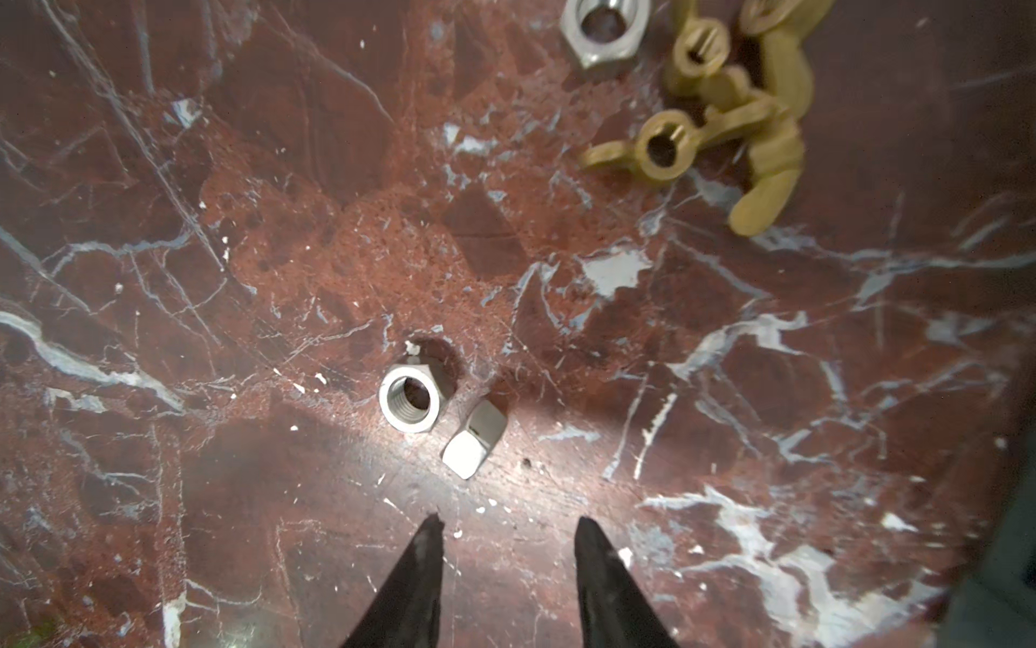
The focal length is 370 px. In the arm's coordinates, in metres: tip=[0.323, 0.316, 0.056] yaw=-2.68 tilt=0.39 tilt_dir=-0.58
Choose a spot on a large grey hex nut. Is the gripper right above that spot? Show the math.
Large grey hex nut: pixel (602, 59)
Spot straight below the gripper: (525, 453)
Offset right in the image ~ 0.023 m
Offset up in the image ~ 0.119 m
Image right, in the arm's axes = (cos(yaw), sin(yaw)) = (cos(-2.68), sin(-2.68)) = (-0.895, -0.445)
Image up, in the arm's axes = (-sin(yaw), cos(yaw)) = (0.445, -0.895)
Move = offset right * image right + offset up * image up = 0.023 * (-0.895, -0.445) + 0.119 * (0.445, -0.895) = (0.032, -0.117) m
Target = tip + move = (0.323, 0.316) + (0.032, -0.117) = (0.355, 0.199) m
Distance to move = sqrt(0.032**2 + (-0.117)**2) = 0.121 m
Lined up (within 0.02 m)? 0.121 >= 0.02, so no
